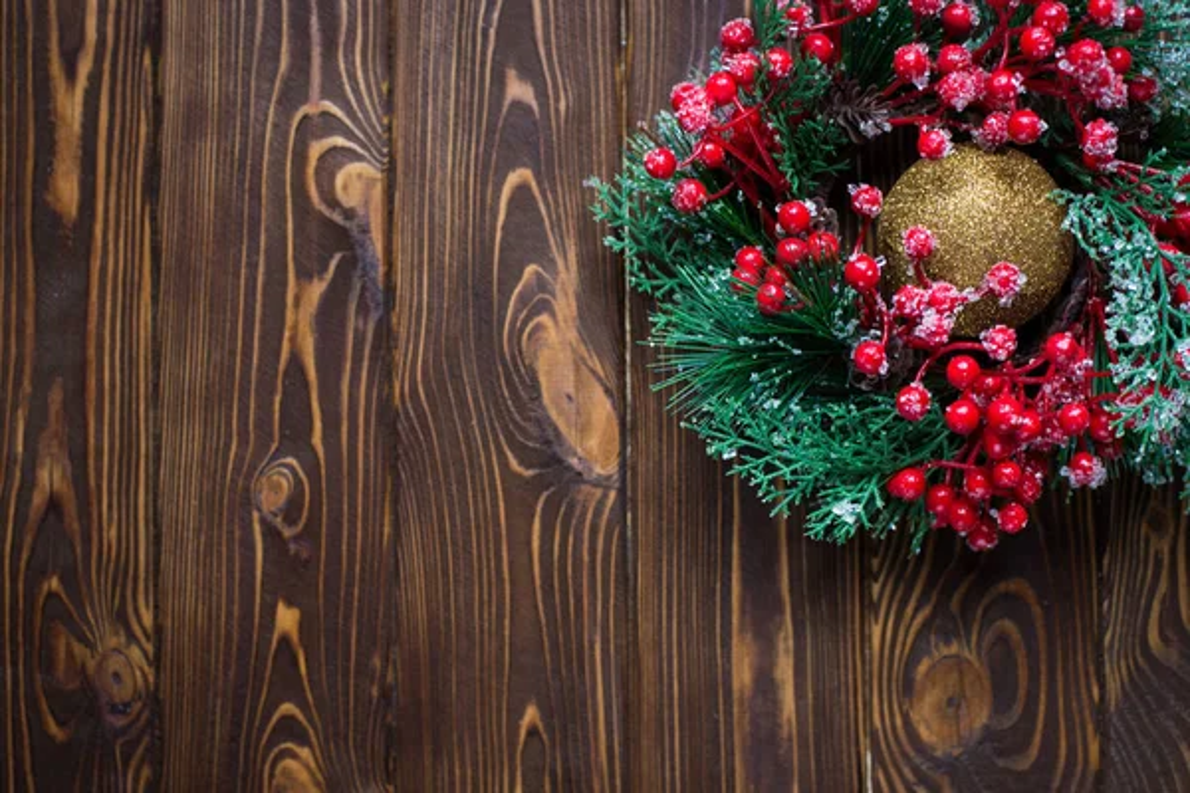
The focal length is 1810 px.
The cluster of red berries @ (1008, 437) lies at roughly 72.9 centimetres from the camera.
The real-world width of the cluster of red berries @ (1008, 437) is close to 9.6 centimetres.
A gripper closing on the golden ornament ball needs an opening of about 7.9 centimetres.
